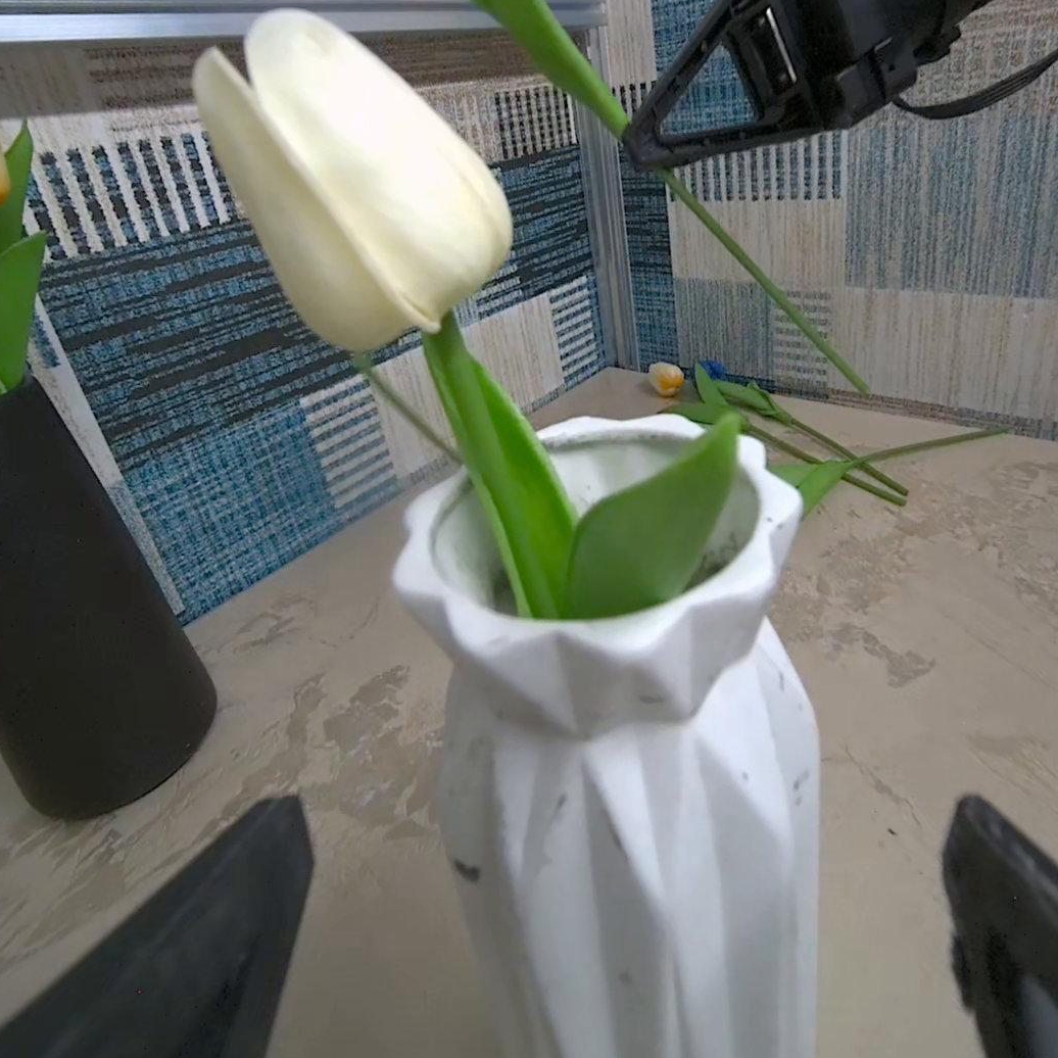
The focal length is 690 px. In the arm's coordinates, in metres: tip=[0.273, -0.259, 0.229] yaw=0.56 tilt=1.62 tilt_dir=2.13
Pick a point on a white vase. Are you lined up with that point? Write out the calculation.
White vase: at (632, 737)
Where the gripper would land if lowered straight down: below the image
Offset right in the image ≈ 0.003 m
Offset up in the image ≈ 0.016 m
Image right, in the arm's axes = (cos(yaw), sin(yaw)) = (cos(0.56), sin(0.56)) = (0.847, 0.531)
Image up, in the arm's axes = (-sin(yaw), cos(yaw)) = (-0.531, 0.847)
Move = offset right · image right + offset up · image up = 0.003 · (0.847, 0.531) + 0.016 · (-0.531, 0.847) = (-0.006, 0.015) m
New position = tip + move = (0.273, -0.259) + (-0.006, 0.015) = (0.267, -0.244) m
Distance to move = √((-0.006)² + 0.015²) = 0.016 m
Lined up (within 0.02 m)? 0.016 < 0.02, so yes
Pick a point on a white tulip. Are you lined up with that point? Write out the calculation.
White tulip: at (374, 201)
Where the gripper would land if lowered straight down: below the image
Offset right in the image ≈ -0.020 m
Offset up in the image ≈ 0.028 m
Image right, in the arm's axes = (cos(yaw), sin(yaw)) = (cos(0.56), sin(0.56)) = (0.847, 0.531)
Image up, in the arm's axes = (-sin(yaw), cos(yaw)) = (-0.531, 0.847)
Move = offset right · image right + offset up · image up = -0.020 · (0.847, 0.531) + 0.028 · (-0.531, 0.847) = (-0.032, 0.013) m
New position = tip + move = (0.273, -0.259) + (-0.032, 0.013) = (0.241, -0.246) m
Distance to move = √((-0.032)² + 0.013²) = 0.035 m
Lined up (within 0.02 m)? 0.035 ≥ 0.02, so no
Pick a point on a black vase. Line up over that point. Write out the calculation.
Black vase: at (88, 682)
Where the gripper would land if lowered straight down: below the image
Offset right in the image ≈ -0.290 m
Offset up in the image ≈ 0.214 m
Image right, in the arm's axes = (cos(yaw), sin(yaw)) = (cos(0.56), sin(0.56)) = (0.847, 0.531)
Image up, in the arm's axes = (-sin(yaw), cos(yaw)) = (-0.531, 0.847)
Move = offset right · image right + offset up · image up = -0.290 · (0.847, 0.531) + 0.214 · (-0.531, 0.847) = (-0.359, 0.027) m
New position = tip + move = (0.273, -0.259) + (-0.359, 0.027) = (-0.086, -0.232) m
Distance to move = √((-0.359)² + 0.027²) = 0.360 m
Lined up before moving (within 0.02 m)? 0.360 ≥ 0.02, so no
